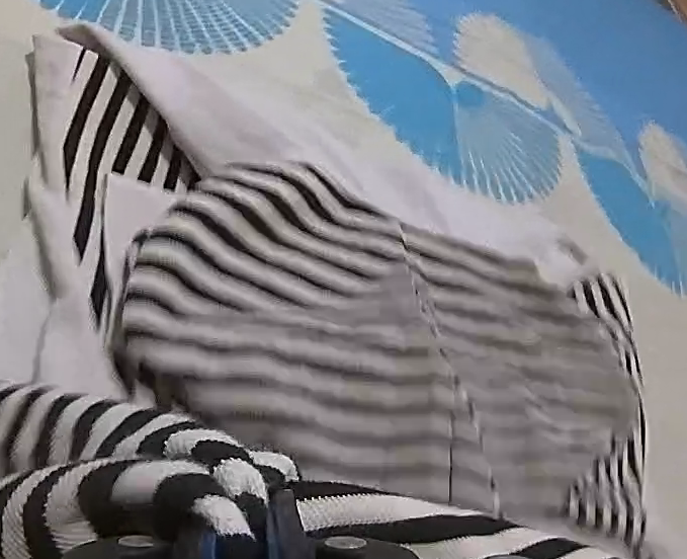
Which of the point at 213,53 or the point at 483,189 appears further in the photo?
the point at 483,189

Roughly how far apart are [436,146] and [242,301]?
0.286m

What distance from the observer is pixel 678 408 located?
604 millimetres

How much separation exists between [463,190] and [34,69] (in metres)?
0.327

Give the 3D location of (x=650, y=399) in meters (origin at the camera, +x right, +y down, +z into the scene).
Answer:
(0.255, 0.094, 0.580)

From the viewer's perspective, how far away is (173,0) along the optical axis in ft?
1.666

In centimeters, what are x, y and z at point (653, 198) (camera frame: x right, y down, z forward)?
(35.3, -9.4, 80.3)

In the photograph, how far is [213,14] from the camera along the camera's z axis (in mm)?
524

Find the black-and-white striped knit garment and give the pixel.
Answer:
[368, 309]

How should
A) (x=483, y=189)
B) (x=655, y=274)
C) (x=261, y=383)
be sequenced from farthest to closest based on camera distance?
(x=655, y=274) > (x=483, y=189) > (x=261, y=383)

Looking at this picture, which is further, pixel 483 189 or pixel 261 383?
pixel 483 189

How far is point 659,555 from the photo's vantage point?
1.592ft

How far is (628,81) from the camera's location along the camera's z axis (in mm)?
971

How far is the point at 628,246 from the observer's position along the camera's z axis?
0.698 metres

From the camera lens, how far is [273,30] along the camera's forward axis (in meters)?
0.552

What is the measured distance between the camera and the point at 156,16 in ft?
1.596

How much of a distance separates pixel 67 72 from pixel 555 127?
0.512 m

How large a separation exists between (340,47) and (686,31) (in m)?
1.062
